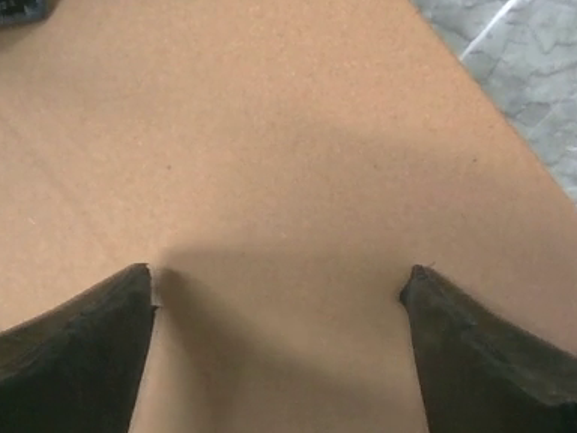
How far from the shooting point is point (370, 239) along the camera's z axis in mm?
152

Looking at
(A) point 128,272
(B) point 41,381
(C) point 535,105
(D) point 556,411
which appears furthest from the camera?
(C) point 535,105

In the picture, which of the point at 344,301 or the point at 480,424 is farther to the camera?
the point at 344,301

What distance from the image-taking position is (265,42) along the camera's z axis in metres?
0.15

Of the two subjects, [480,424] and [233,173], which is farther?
[233,173]

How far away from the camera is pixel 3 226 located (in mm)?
159

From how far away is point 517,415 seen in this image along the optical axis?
7.3 centimetres

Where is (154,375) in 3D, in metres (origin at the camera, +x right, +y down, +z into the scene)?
(-0.036, 0.042, 0.159)

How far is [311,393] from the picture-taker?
156 mm

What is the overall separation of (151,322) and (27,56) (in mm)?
77

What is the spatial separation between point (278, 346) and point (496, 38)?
0.12 metres

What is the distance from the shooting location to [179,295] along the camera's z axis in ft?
0.51

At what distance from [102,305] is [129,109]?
6.1cm

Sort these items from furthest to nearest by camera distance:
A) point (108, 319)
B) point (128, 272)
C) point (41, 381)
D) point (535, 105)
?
point (535, 105), point (128, 272), point (108, 319), point (41, 381)

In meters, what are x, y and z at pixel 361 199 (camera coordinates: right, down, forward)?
(0.019, -0.004, 0.152)

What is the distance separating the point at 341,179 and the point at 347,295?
3.0 centimetres

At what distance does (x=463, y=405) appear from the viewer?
97 millimetres

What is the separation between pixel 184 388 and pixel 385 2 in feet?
0.37

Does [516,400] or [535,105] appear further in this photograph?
[535,105]

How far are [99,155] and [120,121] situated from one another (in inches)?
0.42

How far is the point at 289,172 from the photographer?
0.500 feet

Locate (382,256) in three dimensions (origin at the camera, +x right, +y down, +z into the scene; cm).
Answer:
(2.4, 1.0, 15.2)

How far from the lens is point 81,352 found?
0.333 ft
